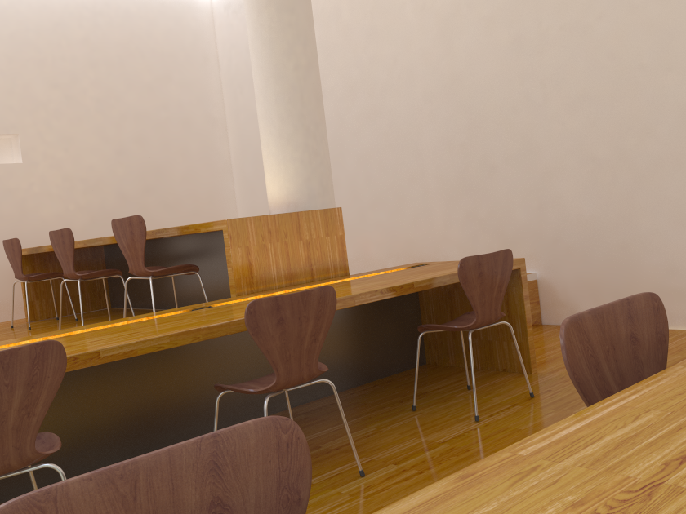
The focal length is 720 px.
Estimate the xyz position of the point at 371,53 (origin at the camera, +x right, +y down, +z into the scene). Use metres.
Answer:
(0.24, -1.73, 6.13)

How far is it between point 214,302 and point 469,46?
3.11 meters

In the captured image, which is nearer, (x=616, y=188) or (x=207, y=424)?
(x=207, y=424)

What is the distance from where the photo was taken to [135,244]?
3.79m

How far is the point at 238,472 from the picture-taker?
0.83 m

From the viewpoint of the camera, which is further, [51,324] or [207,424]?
[51,324]

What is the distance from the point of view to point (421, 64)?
5.74 metres

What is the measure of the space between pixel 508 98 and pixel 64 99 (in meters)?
4.07

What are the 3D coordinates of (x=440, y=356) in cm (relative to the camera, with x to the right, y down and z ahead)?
(57, 58, 425)

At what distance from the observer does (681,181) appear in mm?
4400

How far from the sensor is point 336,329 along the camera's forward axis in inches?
153

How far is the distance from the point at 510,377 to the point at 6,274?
4.57 m

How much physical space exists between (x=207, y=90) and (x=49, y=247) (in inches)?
119

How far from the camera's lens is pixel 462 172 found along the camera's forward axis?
558cm

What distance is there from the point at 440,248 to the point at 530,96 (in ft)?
4.59

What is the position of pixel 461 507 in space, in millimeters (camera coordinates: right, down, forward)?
(125, 263, 771)

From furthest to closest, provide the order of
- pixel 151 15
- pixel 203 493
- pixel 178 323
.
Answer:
pixel 151 15 → pixel 178 323 → pixel 203 493

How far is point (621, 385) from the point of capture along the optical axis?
4.60ft

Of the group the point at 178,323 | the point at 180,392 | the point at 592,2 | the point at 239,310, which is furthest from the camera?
the point at 592,2

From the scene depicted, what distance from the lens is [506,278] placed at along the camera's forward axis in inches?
130

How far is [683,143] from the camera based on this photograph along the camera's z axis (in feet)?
14.3

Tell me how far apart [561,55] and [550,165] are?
73cm

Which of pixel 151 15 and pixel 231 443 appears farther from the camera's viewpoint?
pixel 151 15
